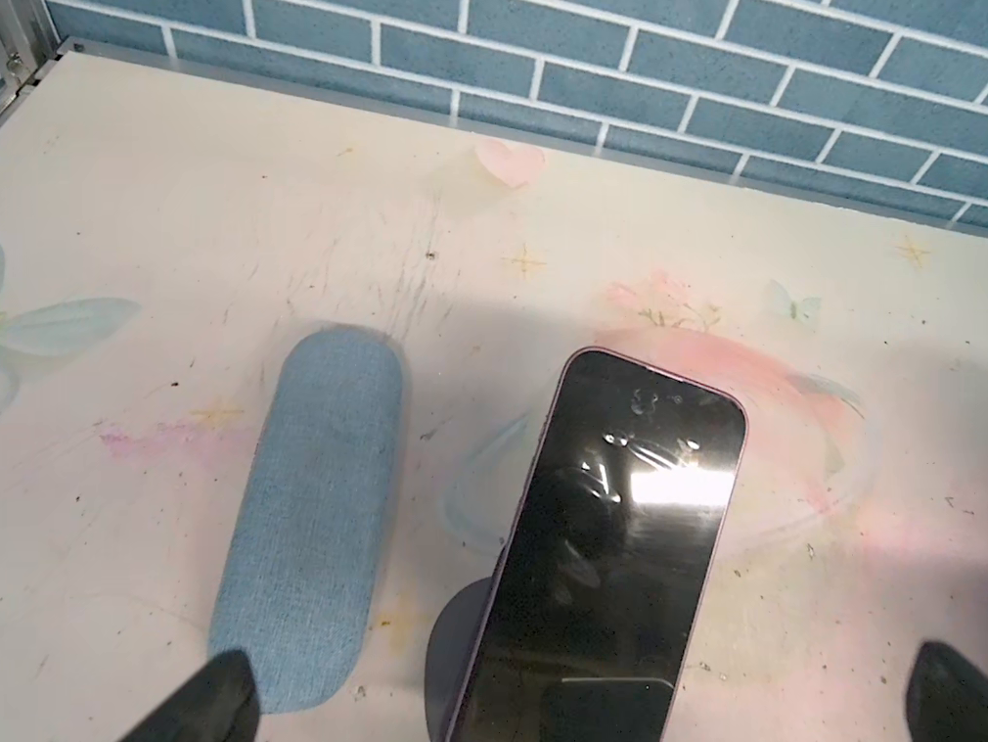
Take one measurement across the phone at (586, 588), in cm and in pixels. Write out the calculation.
True size ≈ 7.1 cm
Edge pixels: (499, 561), (693, 621)
Size in pixels = √((693 - 499)² + (621 - 561)²) = 203 px
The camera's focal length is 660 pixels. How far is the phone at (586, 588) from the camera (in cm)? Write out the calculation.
Depth = focal length × true size / size in pixels = 660 × 7.1 / 203 = 23.1 cm
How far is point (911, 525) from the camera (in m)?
0.38
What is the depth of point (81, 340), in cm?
34.1
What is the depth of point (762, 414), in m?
0.41
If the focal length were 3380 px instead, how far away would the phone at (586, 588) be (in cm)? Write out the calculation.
Depth = focal length × true size / size in pixels = 3380 × 7.1 / 203 = 118.2 cm
